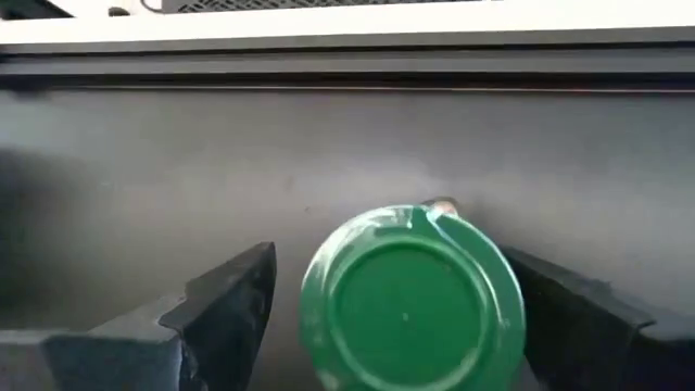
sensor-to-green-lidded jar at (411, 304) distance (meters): 0.071
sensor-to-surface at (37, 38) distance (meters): 0.206
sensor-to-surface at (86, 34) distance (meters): 0.199
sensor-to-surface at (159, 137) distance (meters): 0.211
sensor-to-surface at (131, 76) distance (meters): 0.202
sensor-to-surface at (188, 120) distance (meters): 0.207
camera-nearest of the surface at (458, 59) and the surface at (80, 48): surface at (458, 59)
